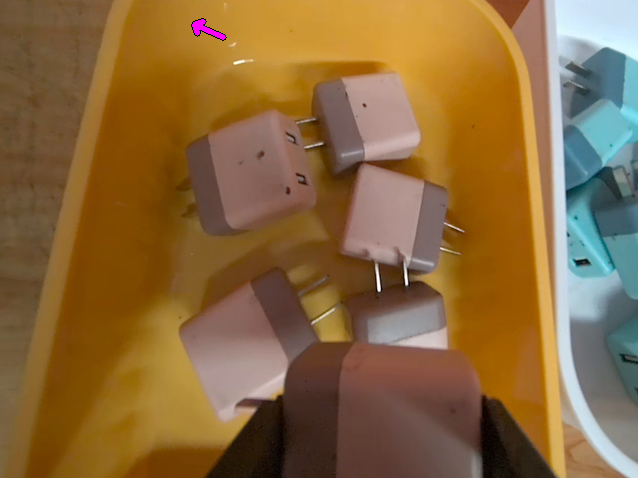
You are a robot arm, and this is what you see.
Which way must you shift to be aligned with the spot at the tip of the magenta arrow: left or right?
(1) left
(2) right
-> 1
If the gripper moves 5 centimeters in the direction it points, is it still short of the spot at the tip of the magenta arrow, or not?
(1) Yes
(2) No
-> 1
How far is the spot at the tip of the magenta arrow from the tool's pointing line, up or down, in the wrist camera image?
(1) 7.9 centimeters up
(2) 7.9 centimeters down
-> 1
